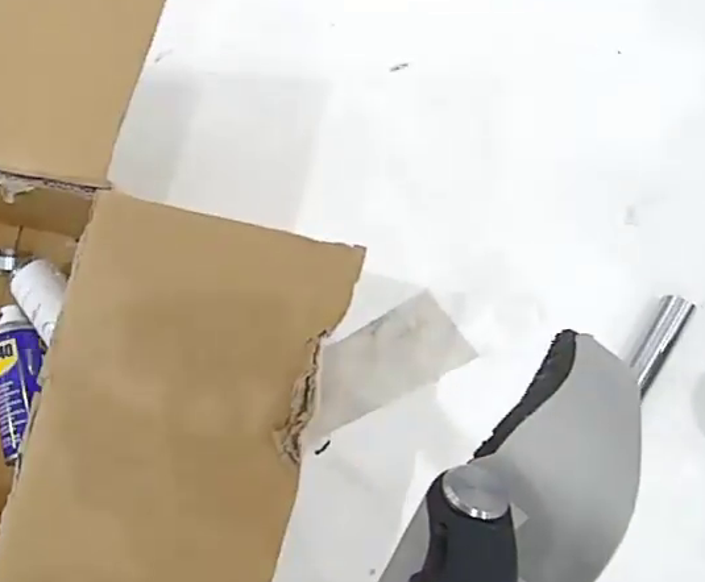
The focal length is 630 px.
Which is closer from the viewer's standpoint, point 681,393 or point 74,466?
point 74,466

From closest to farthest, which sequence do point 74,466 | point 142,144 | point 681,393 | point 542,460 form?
point 542,460 → point 74,466 → point 681,393 → point 142,144

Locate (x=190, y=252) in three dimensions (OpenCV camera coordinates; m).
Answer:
(-0.070, -0.016, 0.263)

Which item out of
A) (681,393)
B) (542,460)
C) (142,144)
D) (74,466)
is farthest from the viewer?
(142,144)

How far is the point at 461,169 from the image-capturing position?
0.405 m

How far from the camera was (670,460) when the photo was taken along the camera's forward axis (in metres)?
0.356

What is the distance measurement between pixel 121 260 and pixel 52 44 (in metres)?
0.121

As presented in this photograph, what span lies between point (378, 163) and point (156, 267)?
195 mm

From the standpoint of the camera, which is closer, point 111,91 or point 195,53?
point 111,91

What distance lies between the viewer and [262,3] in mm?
454

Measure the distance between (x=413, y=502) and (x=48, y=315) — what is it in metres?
0.261

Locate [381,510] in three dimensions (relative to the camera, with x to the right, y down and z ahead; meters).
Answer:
(0.015, 0.129, 0.378)

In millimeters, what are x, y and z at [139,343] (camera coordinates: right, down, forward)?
(-92, 23, 259)

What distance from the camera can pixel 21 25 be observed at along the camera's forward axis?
29.6 cm

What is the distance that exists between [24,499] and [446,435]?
9.14 inches

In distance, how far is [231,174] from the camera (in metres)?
0.434

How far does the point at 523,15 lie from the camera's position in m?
0.414

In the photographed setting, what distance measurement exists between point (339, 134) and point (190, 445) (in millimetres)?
245

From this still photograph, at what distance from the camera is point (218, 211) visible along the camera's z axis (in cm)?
43.1

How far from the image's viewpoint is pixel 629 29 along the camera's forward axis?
40.0 cm

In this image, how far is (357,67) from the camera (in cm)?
43.0

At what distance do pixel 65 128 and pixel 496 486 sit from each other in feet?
0.856

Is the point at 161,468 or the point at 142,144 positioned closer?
the point at 161,468
